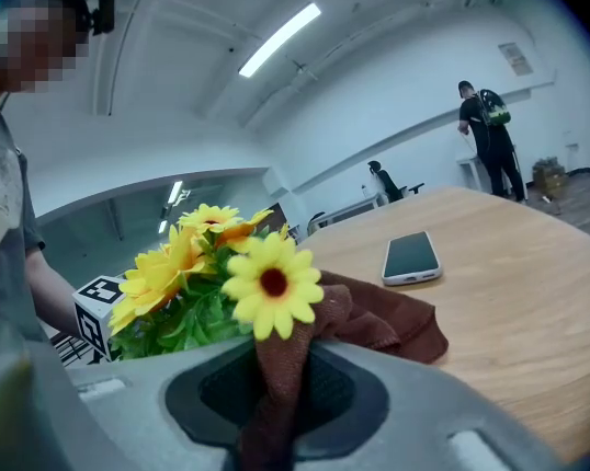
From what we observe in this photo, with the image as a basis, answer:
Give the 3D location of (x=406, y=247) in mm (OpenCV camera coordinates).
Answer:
(201, 17, 271)

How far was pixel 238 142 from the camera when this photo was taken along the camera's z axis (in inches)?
113.58

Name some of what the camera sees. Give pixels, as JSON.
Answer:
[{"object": "brown cloth", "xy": [384, 321]}, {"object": "blooms", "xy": [271, 283]}]

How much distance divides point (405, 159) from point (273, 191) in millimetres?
2522

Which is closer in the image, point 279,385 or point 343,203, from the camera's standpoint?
point 279,385

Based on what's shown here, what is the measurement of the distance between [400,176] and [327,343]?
3.140 m

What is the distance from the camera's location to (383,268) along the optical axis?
0.241 m

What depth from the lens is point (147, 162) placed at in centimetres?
161.3

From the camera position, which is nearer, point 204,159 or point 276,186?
point 204,159

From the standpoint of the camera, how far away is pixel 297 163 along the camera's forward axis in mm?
3249

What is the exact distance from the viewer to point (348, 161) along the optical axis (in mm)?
2827

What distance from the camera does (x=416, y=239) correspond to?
0.284 meters

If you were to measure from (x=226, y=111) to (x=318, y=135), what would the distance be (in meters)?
1.753

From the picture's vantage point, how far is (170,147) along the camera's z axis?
1.885 metres

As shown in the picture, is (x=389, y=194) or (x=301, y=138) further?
(x=301, y=138)

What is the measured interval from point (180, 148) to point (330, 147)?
8.080ft

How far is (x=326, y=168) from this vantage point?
118.93 inches

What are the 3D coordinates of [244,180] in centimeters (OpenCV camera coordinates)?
(-130.0, -145.5, 410.1)
